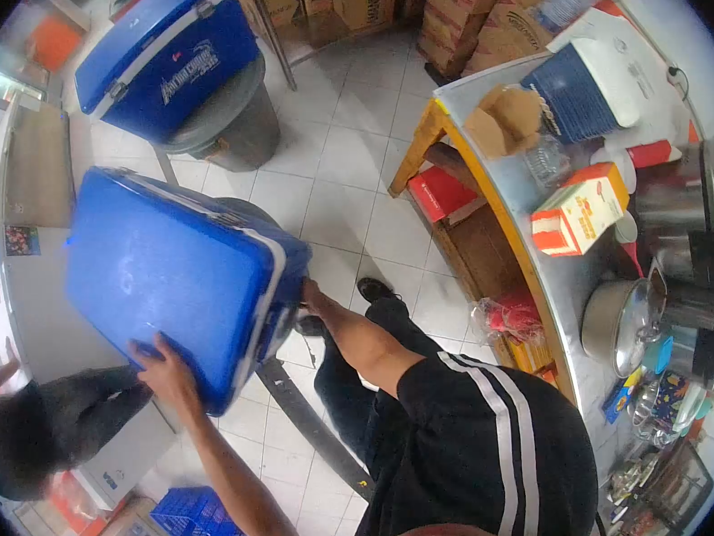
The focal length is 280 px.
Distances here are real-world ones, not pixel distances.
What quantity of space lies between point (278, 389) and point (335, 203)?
983 millimetres

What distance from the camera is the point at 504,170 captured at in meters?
0.48

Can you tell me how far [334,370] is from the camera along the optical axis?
0.70 meters

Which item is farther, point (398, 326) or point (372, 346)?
point (398, 326)

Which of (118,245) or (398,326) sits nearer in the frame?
(118,245)

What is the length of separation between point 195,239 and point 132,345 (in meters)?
0.24

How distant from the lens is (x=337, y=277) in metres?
1.26

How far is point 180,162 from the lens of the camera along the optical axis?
3.982 ft

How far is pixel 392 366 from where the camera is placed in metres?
0.37

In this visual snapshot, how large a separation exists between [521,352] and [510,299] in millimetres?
234

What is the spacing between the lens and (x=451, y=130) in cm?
50.5

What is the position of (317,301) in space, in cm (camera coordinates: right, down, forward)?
(-8.8, 7.6, 61.9)

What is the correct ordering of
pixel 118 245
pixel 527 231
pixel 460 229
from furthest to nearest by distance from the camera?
1. pixel 460 229
2. pixel 527 231
3. pixel 118 245

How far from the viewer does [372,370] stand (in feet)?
1.27

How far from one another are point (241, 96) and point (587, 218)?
0.97 m

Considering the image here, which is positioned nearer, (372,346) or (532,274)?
(372,346)

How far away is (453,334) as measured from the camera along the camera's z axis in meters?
1.28

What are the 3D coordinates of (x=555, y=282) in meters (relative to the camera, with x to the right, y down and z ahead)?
(0.427, 0.029, 0.486)

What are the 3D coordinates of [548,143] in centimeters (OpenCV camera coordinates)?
(40.7, -26.4, 44.1)

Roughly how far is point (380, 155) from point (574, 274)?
3.401 ft

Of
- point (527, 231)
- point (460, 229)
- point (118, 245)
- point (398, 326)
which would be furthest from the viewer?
point (460, 229)

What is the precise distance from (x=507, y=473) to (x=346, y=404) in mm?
534

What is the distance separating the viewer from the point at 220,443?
0.31 meters
